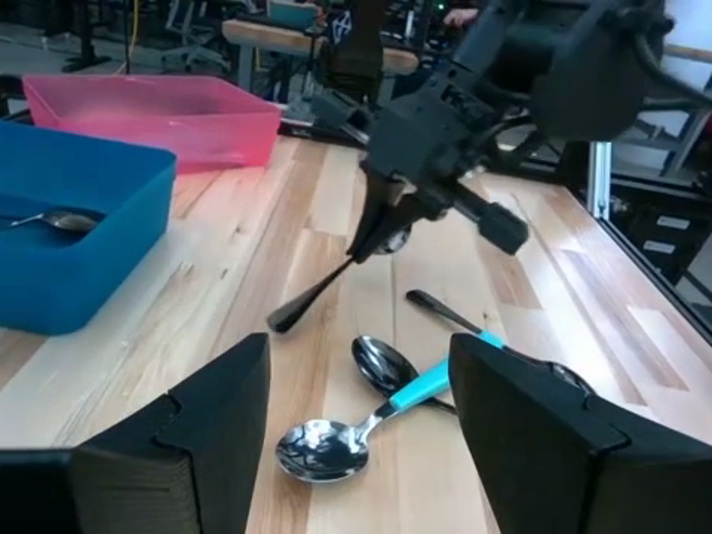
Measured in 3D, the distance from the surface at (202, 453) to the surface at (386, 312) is 31.7 cm.
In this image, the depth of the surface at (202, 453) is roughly 5.9 cm.
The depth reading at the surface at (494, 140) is 30.3 cm.
